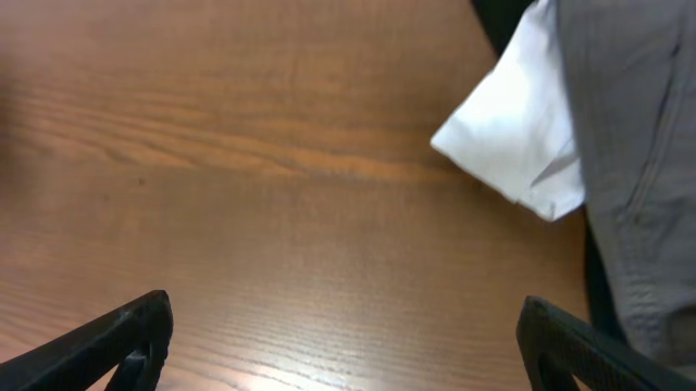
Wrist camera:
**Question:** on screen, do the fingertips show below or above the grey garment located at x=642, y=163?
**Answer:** Below.

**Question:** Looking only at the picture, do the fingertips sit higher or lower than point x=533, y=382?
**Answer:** Higher.

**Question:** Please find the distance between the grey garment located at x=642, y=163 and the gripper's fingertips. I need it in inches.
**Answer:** About 9 inches.

